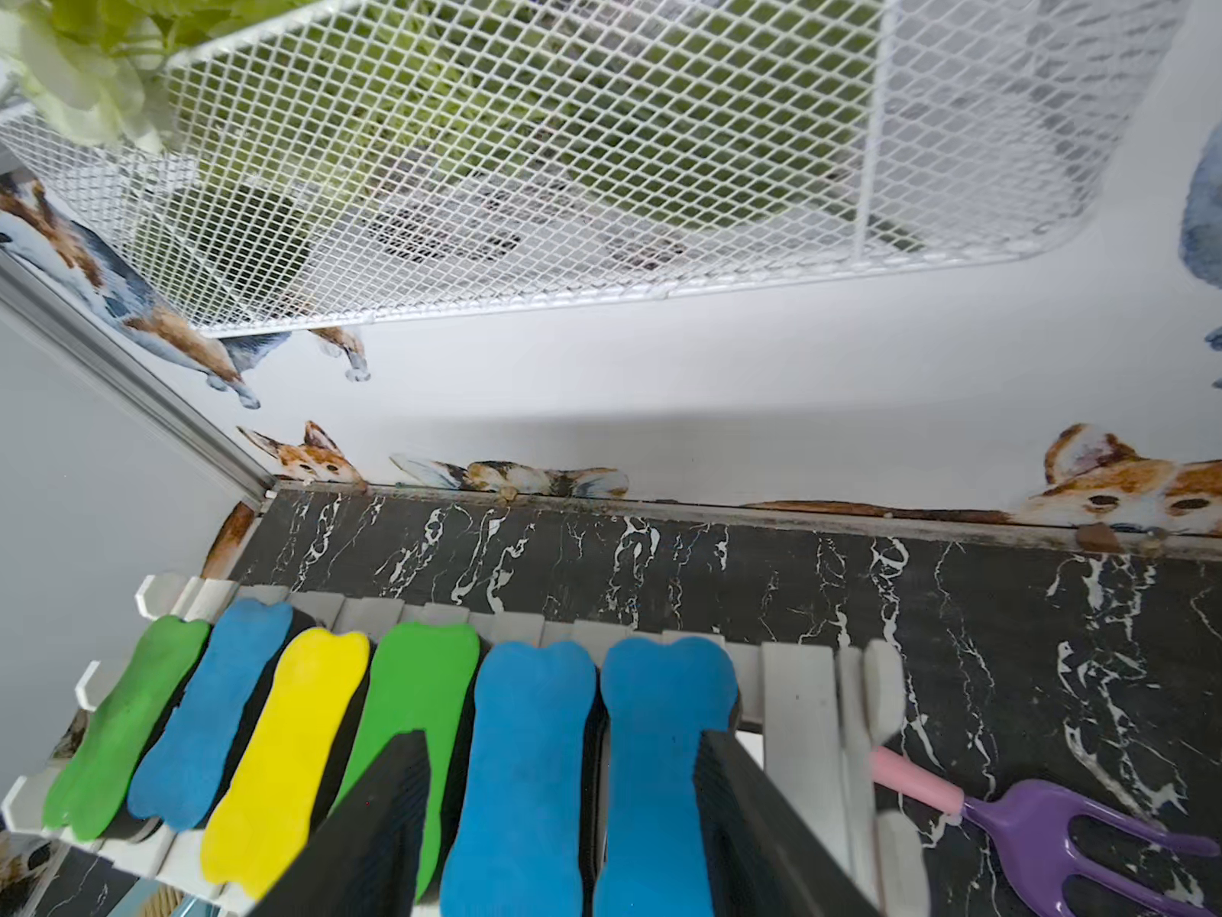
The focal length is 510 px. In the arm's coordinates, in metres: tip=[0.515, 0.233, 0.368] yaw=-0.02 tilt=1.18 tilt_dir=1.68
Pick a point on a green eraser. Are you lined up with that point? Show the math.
Green eraser: pixel (423, 691)
Where the gripper would land, going straight down: (624, 807)
Offset right in the picture ≈ -0.063 m
Offset up in the picture ≈ 0.031 m
Picture right, in the arm's axes = (cos(yaw), sin(yaw)) = (cos(-0.02), sin(-0.02)) = (1.000, -0.020)
Picture up, in the arm's axes = (-sin(yaw), cos(yaw)) = (0.020, 1.000)
Move = offset right × picture right + offset up × picture up = -0.063 × (1.000, -0.020) + 0.031 × (0.020, 1.000) = (-0.062, 0.032) m
Target = tip + move = (0.515, 0.233) + (-0.062, 0.032) = (0.453, 0.265) m
Distance to move = √((-0.062)² + 0.032²) = 0.070 m
Lined up (within 0.02 m)? 0.070 ≥ 0.02, so no
